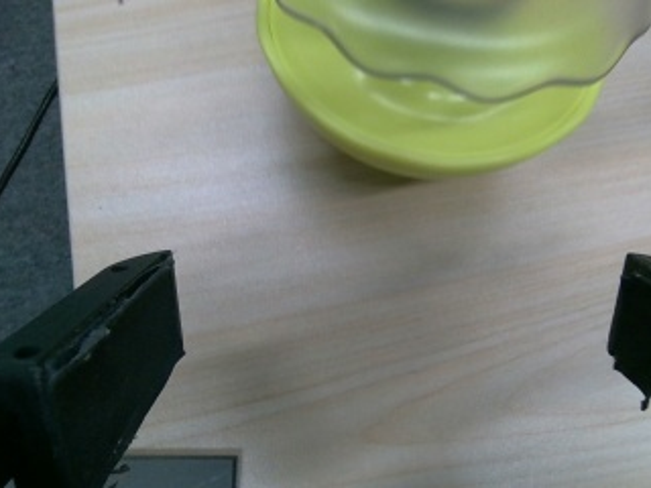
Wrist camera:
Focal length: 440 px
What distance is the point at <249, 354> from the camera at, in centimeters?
13cm from the camera.
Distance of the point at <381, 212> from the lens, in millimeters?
Depth: 136mm.
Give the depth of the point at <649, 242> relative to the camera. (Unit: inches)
The camera is 5in from the point at <649, 242>.
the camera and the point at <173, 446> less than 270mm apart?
Yes
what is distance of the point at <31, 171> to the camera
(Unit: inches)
32in or so.
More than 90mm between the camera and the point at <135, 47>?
Yes
